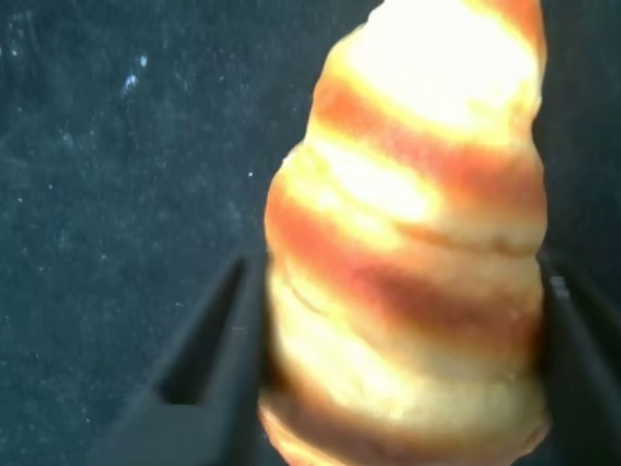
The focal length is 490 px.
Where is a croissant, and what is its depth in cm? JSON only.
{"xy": [402, 408], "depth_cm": 8.8}
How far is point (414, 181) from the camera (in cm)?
8.4
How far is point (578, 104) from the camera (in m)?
0.116
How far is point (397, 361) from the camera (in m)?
0.088
